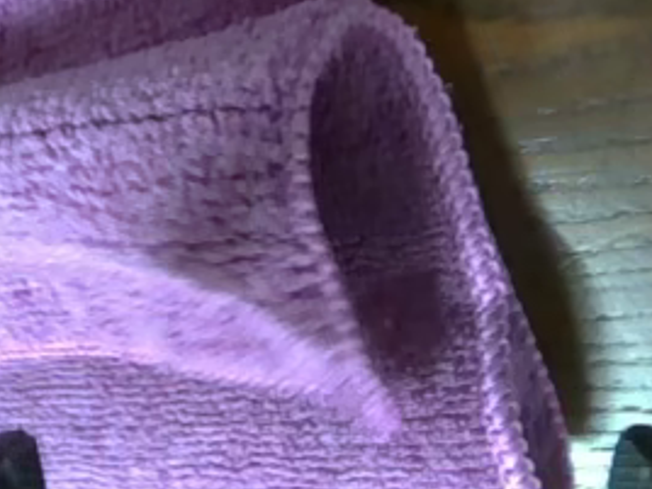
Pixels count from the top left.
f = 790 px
[request] how far away is the spot at 220,407 from the spot at 633,461
Use inches. A rough figure will do. Spell it out.
[reply] Three inches
[request] how far away is the spot at 186,429 from the spot at 96,380
Use inches. A rough figure will do. Spell it out.
[reply] One inch
[request] how far away is the spot at 288,96 from the spot at 49,66
Use inches. A rough figure will do. Spell it out.
[reply] Three inches
[request] Depth estimate for the spot at 633,461, please. Use inches. A rough figure will do. Spell it out.
[reply] Three inches
[request] How far is the spot at 426,137 from me, looking through this camera? Use inches. A rough figure will do. Spell it out.
[reply] Four inches
[request] What's the depth to the spot at 288,96? Use inches. A rough figure will do. Spell it out.
[reply] Four inches
